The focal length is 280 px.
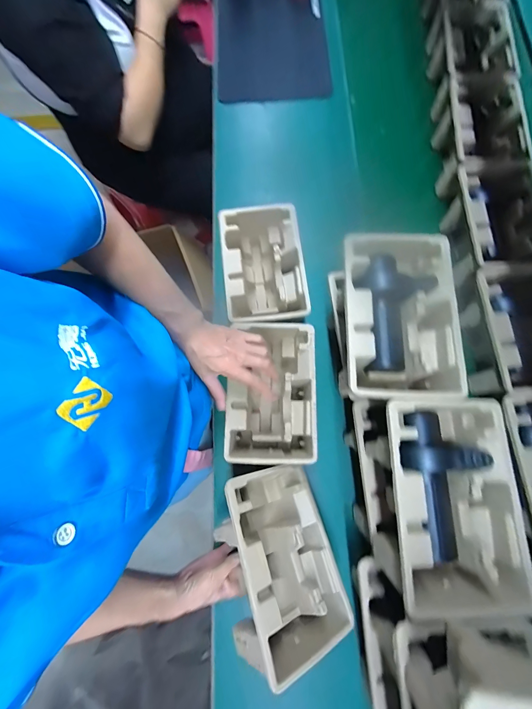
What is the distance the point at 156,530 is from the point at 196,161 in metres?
1.392

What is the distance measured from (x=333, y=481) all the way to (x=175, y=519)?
90.8cm

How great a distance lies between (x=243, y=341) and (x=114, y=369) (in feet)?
0.809

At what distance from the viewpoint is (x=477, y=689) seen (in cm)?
20.2

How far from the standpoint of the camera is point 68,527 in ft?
0.551

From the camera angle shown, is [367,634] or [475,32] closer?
[367,634]

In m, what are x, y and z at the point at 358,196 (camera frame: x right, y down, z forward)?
(0.252, -0.433, 0.777)

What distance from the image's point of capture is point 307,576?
0.425 m

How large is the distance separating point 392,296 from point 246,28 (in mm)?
1049

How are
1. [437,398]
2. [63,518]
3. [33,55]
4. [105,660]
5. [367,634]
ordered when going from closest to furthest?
[63,518] → [437,398] → [367,634] → [33,55] → [105,660]

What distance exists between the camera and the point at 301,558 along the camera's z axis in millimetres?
437

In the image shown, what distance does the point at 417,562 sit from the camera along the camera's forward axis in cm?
30.5

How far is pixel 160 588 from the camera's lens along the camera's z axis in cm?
42.2

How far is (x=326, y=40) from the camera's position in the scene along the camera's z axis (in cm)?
79.7

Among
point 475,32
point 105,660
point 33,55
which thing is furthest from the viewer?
point 105,660

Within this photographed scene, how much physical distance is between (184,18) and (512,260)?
1.822m

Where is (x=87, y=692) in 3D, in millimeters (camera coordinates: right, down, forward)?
(-442, 836, 703)

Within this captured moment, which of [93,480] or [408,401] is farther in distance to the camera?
[408,401]

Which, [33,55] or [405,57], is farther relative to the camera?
[405,57]

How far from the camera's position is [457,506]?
34.8cm

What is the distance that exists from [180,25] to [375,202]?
153.4 centimetres

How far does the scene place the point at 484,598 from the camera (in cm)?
31.3

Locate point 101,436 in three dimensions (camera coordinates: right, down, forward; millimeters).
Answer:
(-104, 52, 180)
